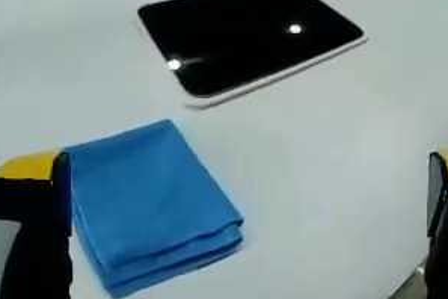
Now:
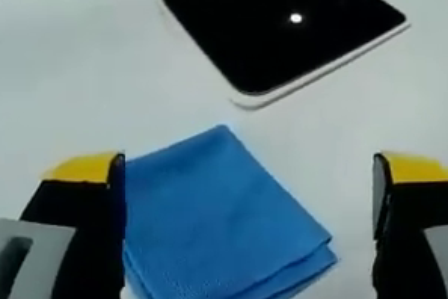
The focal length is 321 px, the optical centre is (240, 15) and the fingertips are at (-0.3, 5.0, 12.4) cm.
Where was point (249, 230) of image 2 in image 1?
[174, 206]
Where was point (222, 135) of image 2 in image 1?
[166, 127]
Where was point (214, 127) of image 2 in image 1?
[161, 121]
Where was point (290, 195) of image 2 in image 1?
[215, 182]
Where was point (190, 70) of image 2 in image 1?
[154, 77]
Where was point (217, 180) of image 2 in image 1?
[157, 164]
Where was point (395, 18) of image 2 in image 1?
[353, 33]
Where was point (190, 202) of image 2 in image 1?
[132, 181]
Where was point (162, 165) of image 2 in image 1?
[113, 147]
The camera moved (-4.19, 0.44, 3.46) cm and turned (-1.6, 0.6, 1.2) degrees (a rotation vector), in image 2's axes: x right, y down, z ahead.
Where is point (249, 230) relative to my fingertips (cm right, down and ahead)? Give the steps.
Match in image 1: (174, 206)
Lens distortion: too large to triangulate
Estimated depth: about 13.0 cm
Right of the camera: about 0.4 cm
Down from the camera: about 10.4 cm
From the fingertips = (right, down, depth) - fingertips = (0.4, 10.4, 13.0) - (-0.3, 5.0, 12.4) = (0.7, 5.4, 0.6) cm
Would closing now pinch that exact spot? no
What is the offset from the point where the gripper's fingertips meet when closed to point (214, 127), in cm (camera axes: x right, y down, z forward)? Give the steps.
Match in image 1: (161, 121)
Lens distortion: too large to triangulate
Estimated depth: about 18.1 cm
Right of the camera: about -1.5 cm
Down from the camera: about 6.6 cm
From the fingertips = (right, down, depth) - fingertips = (-1.5, 6.6, 18.1) - (-0.3, 5.0, 12.4) = (-1.2, 1.6, 5.7) cm
Would closing now pinch that exact spot? no
